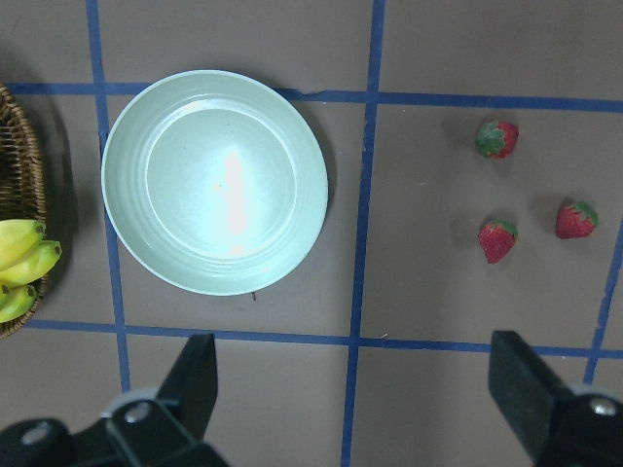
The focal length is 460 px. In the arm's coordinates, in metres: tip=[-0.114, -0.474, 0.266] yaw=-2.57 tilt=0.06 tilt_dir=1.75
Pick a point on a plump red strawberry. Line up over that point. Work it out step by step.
Plump red strawberry: pixel (496, 138)
Where the gripper would land: (344, 198)
Error right in the picture ≈ 0.123 m
Error up in the picture ≈ 0.053 m
Picture right, in the arm's axes = (cos(yaw), sin(yaw)) = (cos(-2.57), sin(-2.57)) = (-0.841, -0.541)
Picture up, in the arm's axes = (-sin(yaw), cos(yaw)) = (0.541, -0.841)
Move = error right × picture right + error up × picture up = 0.123 × (-0.841, -0.541) + 0.053 × (0.541, -0.841) = (-0.075, -0.111) m
Target = tip + move = (-0.114, -0.474) + (-0.075, -0.111) = (-0.189, -0.585) m
Length of the move = √((-0.075)² + (-0.111)²) = 0.134 m
Lined up before moving (within 0.02 m)? 0.134 ≥ 0.02, so no
